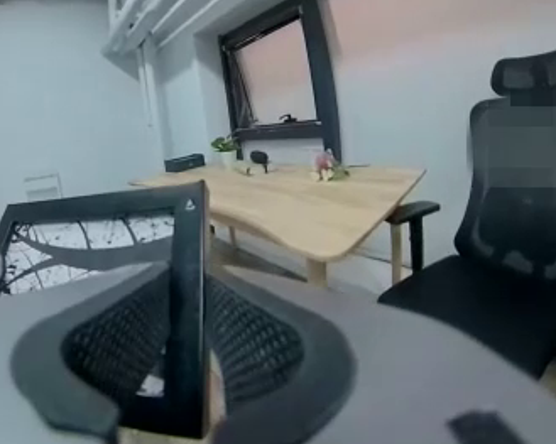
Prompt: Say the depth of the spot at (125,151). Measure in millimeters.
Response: approximately 2306 mm

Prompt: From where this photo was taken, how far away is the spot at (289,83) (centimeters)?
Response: approximately 170.0 cm

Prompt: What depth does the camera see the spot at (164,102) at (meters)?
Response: approximately 2.168 m

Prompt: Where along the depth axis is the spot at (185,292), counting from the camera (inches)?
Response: approximately 4.4 in

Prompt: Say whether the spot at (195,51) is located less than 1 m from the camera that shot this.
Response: no

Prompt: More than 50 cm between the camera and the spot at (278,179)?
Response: yes

